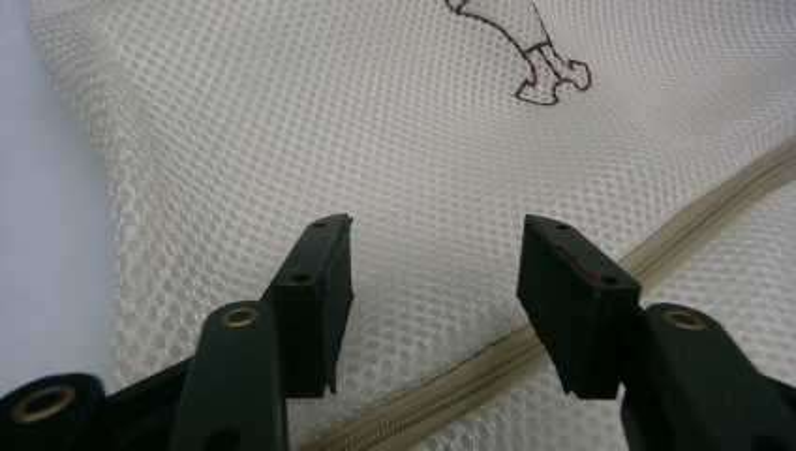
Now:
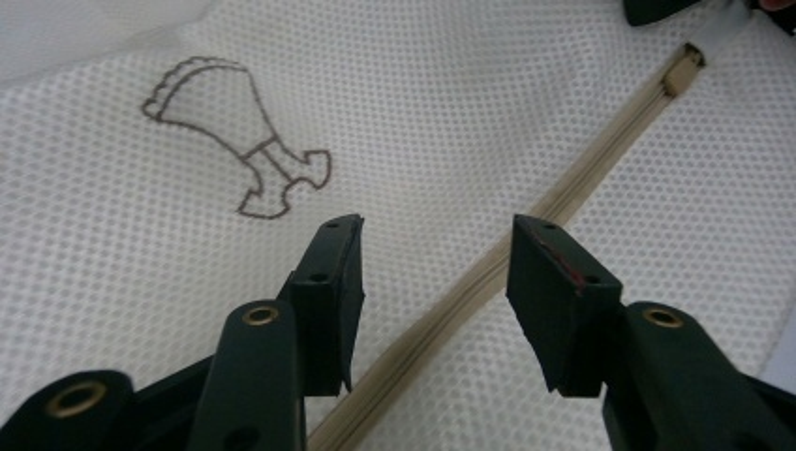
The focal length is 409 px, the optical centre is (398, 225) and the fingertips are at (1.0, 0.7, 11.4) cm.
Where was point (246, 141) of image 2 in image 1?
[528, 39]
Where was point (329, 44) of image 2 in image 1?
out of view
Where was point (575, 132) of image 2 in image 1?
out of view
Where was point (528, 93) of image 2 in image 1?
out of view
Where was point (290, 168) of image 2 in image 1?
[560, 68]
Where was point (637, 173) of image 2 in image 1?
out of view
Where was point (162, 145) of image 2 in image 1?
[459, 32]
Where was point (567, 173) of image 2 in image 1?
out of view
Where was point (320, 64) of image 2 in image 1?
out of view
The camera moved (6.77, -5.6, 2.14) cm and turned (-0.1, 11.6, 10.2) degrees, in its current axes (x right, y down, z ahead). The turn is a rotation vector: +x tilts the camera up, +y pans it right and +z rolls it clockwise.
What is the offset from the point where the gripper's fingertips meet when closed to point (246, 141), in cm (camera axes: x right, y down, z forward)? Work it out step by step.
Same point in image 1: (528, 39)
Lens distortion: small
Corrected for the turn = (528, 39) rotated by (0.1, -11.6, -10.2) degrees = (408, 32)
Parallax in x = 408 − 246 = 162 px
Pixels from centre = 408 − 398 = 10 px
Depth = (focal length × move right − pixels from centre × move ahead) / parallax = (409 × 6.77 − 10 × 2.14) / 162 = (2768.93 − 21.4) / 162 = 2747.53 / 162 = 17.0 cm
Right of the camera = (x − centre x) × depth / focal length = (246 − 398) × 17.0 / 409 = -6.3 cm
Down from the camera = (y − centre y) × depth / focal length = (141 − 225) × 17.0 / 409 = -3.5 cm
From the fingertips = (right, down, depth) − fingertips = (-6.3, -3.5, 17.0) − (1.0, 0.7, 11.4) = (-7.3, -4.2, 5.6) cm
Would the fingertips close on that exact spot? no
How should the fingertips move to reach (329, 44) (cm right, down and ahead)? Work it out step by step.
Same point in image 1: out of view, so can't triangulate
Estimated depth ≈ 20.4 cm
Right of the camera = (x − centre x) × depth / focal length = (329 − 398) × 20.4 / 409 = -3.4 cm
Down from the camera = (y − centre y) × depth / focal length = (44 − 225) × 20.4 / 409 = -9.0 cm
From the fingertips = (right, down, depth) − fingertips = (-3.4, -9.0, 20.4) − (1.0, 0.7, 11.4) = (-4.4, -9.7, 9.0) cm
Would the fingertips close on that exact spot? no
